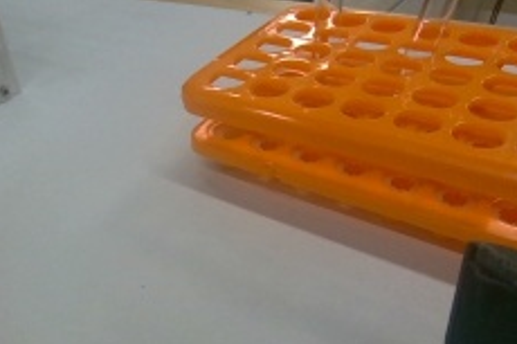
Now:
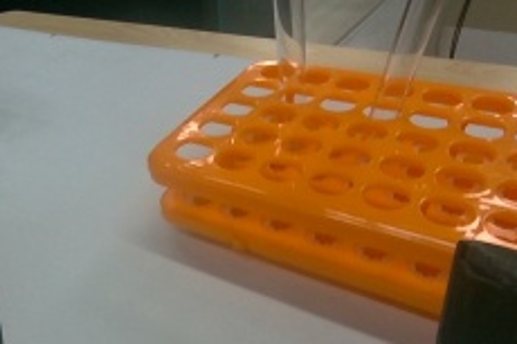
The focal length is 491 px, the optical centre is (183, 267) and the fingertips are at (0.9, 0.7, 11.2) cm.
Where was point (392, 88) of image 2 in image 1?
[427, 30]
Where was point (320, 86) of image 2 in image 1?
[355, 28]
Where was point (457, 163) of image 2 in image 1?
[491, 95]
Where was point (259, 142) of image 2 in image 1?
[292, 75]
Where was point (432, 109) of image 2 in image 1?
[468, 49]
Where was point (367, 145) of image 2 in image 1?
[400, 79]
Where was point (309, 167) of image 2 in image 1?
[341, 97]
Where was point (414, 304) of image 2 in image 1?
[440, 232]
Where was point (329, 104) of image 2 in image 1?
[362, 44]
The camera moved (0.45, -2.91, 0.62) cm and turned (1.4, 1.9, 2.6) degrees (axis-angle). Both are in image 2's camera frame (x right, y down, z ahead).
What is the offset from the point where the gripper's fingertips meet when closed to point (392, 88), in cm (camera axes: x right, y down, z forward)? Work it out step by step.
Match in image 1: (427, 30)
Lens distortion: small
Without the rotation = (427, 30) rotated by (-1.4, -1.9, -2.6) degrees = (394, 38)
Parallax in y = 38 - 88 = -50 px
Pixels from centre = 38 - 267 = -229 px
Depth = (focal length * move down - pixels from centre * move ahead) / parallax = (491 * (-2.91) - (-229) * 0.62) / (-50) = (-1428.81 - (-141.98)) / (-50) = -1286.83 / (-50) = 25.7 cm
Right of the camera ~ 11.1 cm
Down from the camera ~ -9.5 cm
Offset = (right, down, depth) - fingertips = (11.1, -9.5, 25.7) - (0.9, 0.7, 11.2) = (10.2, -10.2, 14.5) cm
Between the fingers? no
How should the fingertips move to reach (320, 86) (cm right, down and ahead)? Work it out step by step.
Match in image 1: (355, 28)
Lens distortion: small
Without the rotation = (355, 28) rotated by (-1.4, -1.9, -2.6) degrees = (325, 38)
Parallax in y = 38 - 86 = -48 px
Pixels from centre = 38 - 267 = -229 px
Depth = (focal length * move down - pixels from centre * move ahead) / parallax = (491 * (-2.91) - (-229) * 0.62) / (-48) = (-1428.81 - (-141.98)) / (-48) = -1286.83 / (-48) = 26.8 cm
Right of the camera = (x - centre x) * depth / focal length = (320 - 183) * 26.8 / 491 = 7.5 cm
Down from the camera = (y - centre y) * depth / focal length = (86 - 267) * 26.8 / 491 = -9.9 cm
Offset = (right, down, depth) - fingertips = (7.5, -9.9, 26.8) - (0.9, 0.7, 11.2) = (6.6, -10.6, 15.6) cm
Between the fingers? no
